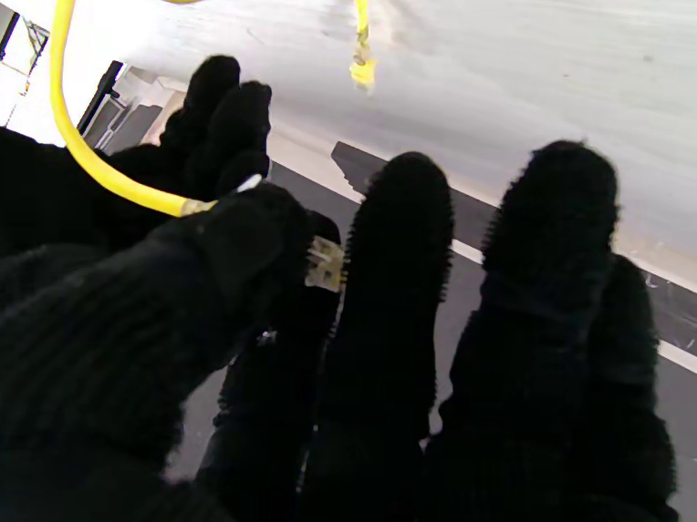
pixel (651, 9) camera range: 167 millimetres
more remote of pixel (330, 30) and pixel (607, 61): pixel (330, 30)
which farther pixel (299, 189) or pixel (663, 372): pixel (299, 189)
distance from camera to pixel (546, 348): 90 millimetres
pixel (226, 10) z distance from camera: 342 millimetres
